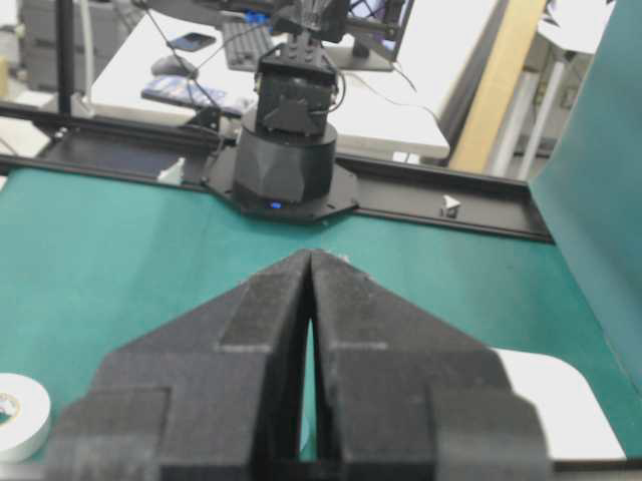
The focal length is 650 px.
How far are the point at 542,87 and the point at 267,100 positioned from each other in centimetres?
215.3

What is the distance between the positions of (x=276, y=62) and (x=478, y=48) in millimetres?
1754

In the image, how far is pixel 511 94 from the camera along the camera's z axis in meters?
2.353

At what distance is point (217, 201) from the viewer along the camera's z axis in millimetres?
787

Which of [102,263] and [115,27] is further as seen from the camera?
[115,27]

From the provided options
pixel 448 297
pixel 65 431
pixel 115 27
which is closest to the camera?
pixel 65 431

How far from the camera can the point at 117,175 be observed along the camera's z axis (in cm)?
79.1

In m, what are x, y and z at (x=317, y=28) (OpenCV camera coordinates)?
(0.001, -0.238, 0.694)

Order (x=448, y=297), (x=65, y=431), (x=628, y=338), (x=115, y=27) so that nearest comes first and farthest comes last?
1. (x=65, y=431)
2. (x=628, y=338)
3. (x=448, y=297)
4. (x=115, y=27)

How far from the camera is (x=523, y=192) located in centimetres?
96.0

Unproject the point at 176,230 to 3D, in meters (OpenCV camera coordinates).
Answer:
(-0.154, -0.021, 0.713)

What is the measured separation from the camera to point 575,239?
0.771 meters

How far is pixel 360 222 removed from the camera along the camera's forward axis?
31.70 inches

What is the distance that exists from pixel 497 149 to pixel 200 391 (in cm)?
261.6

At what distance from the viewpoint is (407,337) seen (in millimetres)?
95

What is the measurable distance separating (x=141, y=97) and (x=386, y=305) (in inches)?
44.46

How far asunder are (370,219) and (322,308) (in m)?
0.709

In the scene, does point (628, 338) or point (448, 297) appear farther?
point (448, 297)

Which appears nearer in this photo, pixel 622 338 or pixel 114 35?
pixel 622 338

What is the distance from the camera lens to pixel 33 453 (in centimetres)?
44.2

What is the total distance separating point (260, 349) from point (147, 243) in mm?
618

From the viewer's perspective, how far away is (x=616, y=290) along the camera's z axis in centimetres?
66.4

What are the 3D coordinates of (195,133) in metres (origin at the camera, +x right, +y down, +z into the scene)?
(-0.173, -0.167, 0.928)
